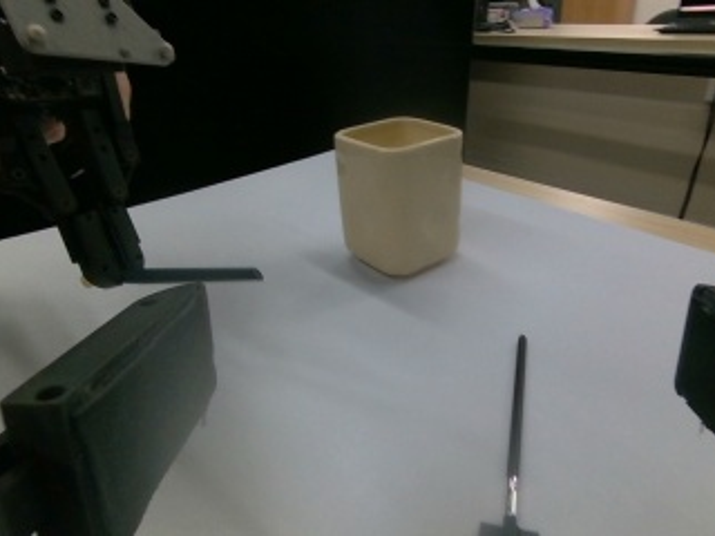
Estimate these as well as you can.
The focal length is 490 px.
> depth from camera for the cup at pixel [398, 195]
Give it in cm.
36cm.
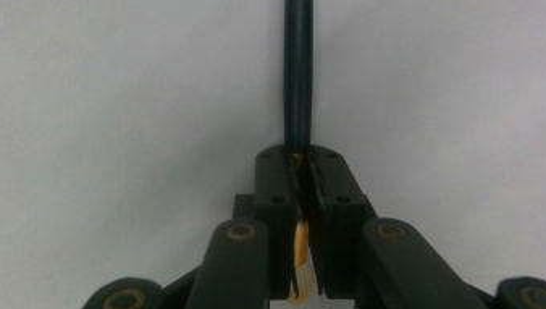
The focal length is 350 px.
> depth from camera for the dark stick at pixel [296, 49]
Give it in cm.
9cm.
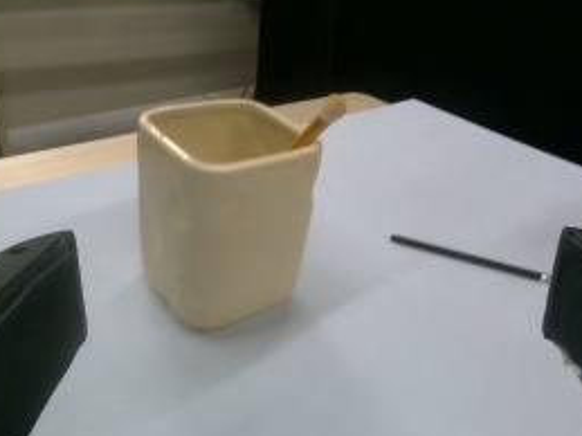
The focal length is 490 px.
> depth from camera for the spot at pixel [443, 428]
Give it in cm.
25cm.
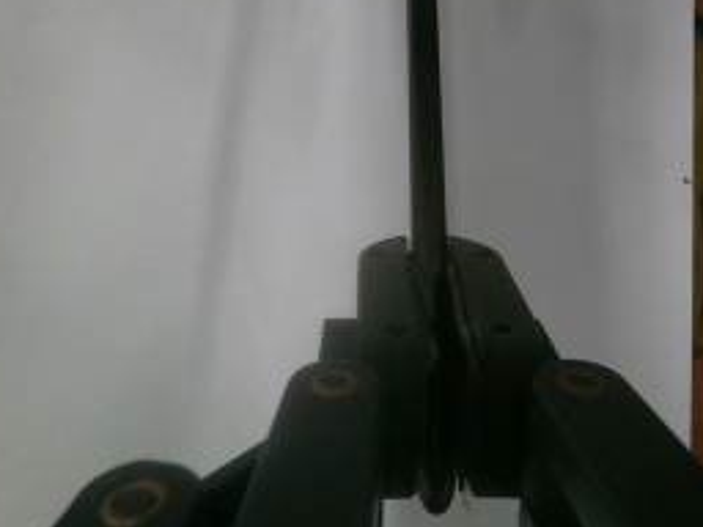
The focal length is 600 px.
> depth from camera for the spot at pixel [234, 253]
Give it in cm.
17cm.
